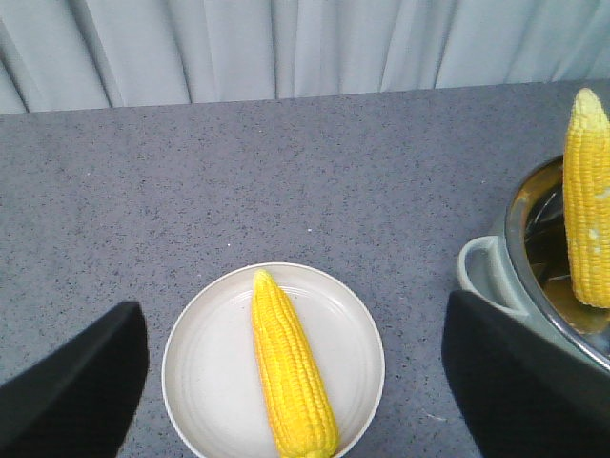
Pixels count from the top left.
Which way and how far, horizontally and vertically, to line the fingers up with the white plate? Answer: left: 2.7 inches; down: 9.2 inches
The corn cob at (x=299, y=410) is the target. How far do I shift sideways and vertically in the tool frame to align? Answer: right: 0.3 inches; down: 8.0 inches
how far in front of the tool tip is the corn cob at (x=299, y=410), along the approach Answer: 7.0 inches
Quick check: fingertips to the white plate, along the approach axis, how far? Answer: 9.0 inches
